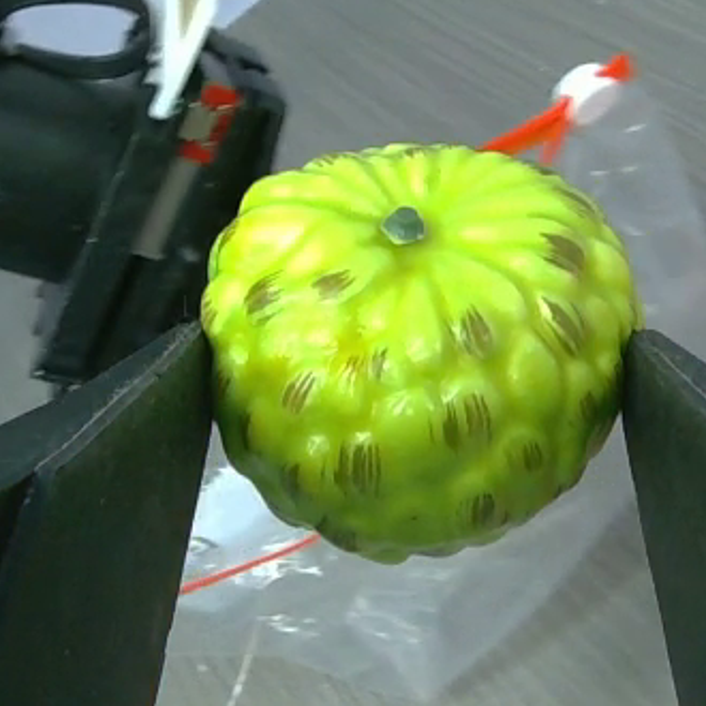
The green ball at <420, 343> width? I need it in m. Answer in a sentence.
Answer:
A gripper closing on the green ball at <420, 343> needs an opening of about 0.070 metres.
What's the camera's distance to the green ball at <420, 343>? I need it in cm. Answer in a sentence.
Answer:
The range from the camera to the green ball at <420, 343> is 12.1 centimetres.
